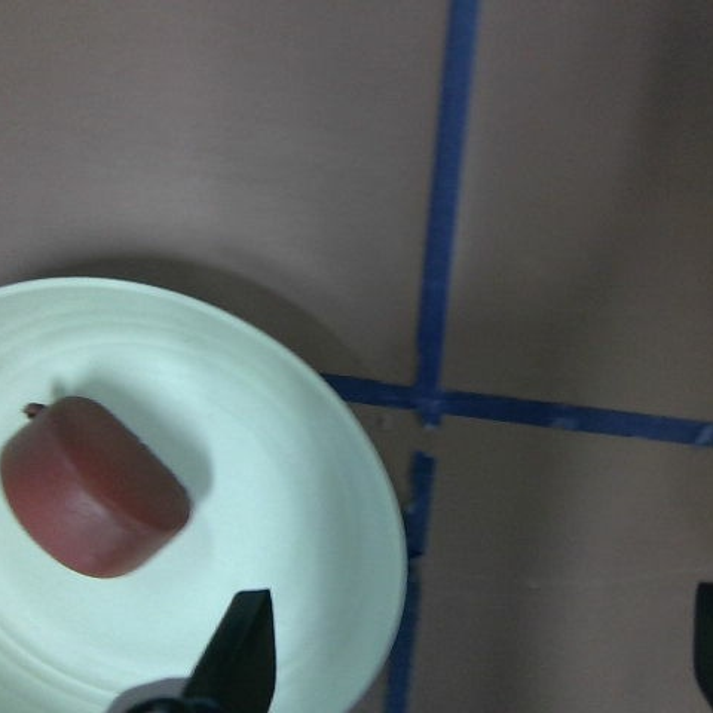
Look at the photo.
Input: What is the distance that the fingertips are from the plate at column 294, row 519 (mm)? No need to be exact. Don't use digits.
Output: one hundred seventeen millimetres
